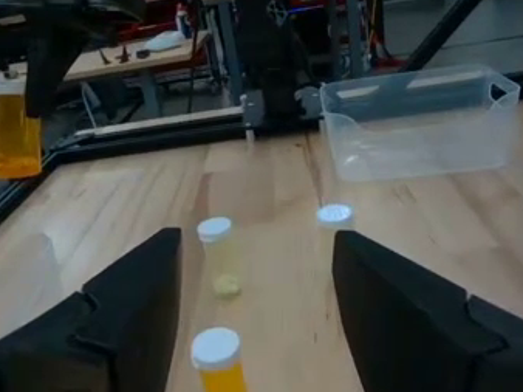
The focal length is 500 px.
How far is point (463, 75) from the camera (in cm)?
65.5
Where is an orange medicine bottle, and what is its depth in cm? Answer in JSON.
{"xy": [215, 343], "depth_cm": 26.7}
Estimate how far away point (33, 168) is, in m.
0.367
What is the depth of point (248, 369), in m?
0.330
